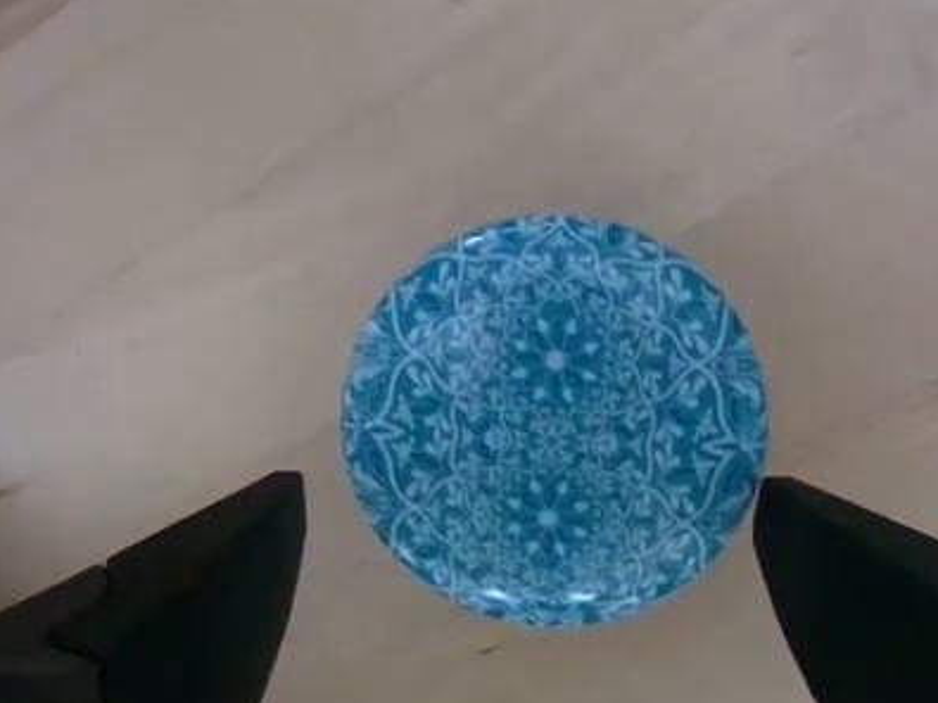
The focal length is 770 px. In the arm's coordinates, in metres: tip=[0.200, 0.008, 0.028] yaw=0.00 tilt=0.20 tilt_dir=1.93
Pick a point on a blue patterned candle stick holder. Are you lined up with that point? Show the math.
Blue patterned candle stick holder: pixel (556, 416)
Going straight down, the gripper lands at: (526, 497)
Gap right in the picture ~ 0.005 m
Gap up in the picture ~ 0.012 m
Picture right, in the arm's axes = (cos(yaw), sin(yaw)) = (cos(0.00), sin(0.00)) = (1.000, 0.000)
Picture up, in the arm's axes = (-sin(yaw), cos(yaw)) = (0.000, 1.000)
Move = gap right * picture right + gap up * picture up = 0.005 * (1.000, 0.000) + 0.012 * (0.000, 1.000) = (0.005, 0.012) m
Goal = tip + move = (0.200, 0.008) + (0.005, 0.012) = (0.205, 0.020) m
Length of the move = sqrt(0.005**2 + 0.012**2) = 0.013 m
Lined up (within 0.02 m)? 0.013 < 0.02, so yes
